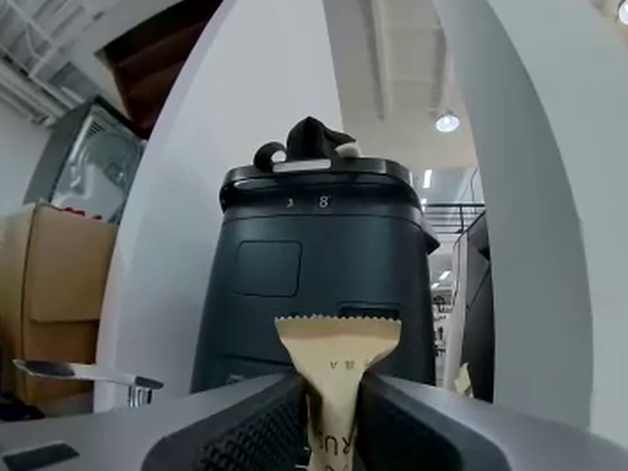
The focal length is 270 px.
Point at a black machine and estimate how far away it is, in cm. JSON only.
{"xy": [321, 234], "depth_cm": 56.1}
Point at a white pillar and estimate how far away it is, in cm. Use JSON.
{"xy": [536, 100], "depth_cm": 21.2}
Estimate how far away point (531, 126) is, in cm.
23.3
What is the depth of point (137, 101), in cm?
181.8
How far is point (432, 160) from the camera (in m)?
6.204
